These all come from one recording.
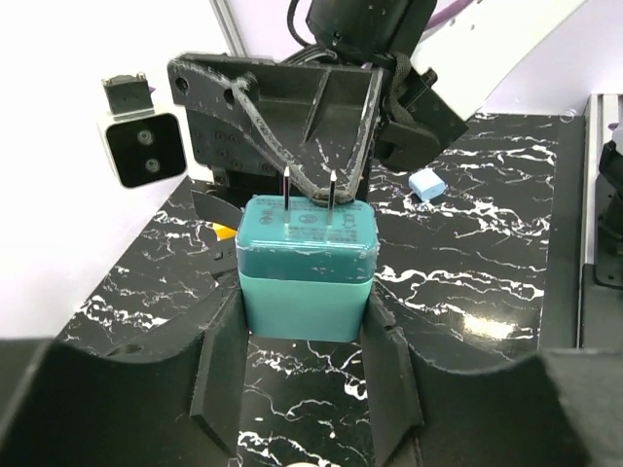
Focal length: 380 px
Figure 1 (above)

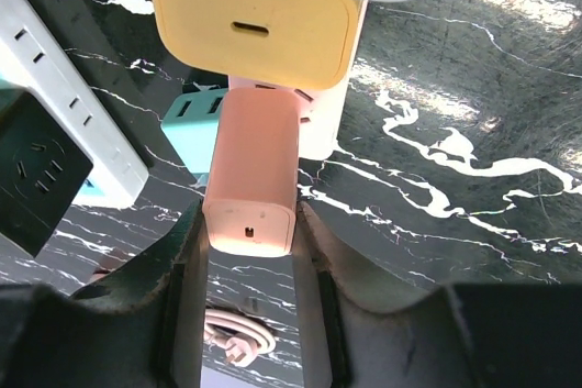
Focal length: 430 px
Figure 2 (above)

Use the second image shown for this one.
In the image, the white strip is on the left.
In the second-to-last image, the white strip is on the right.
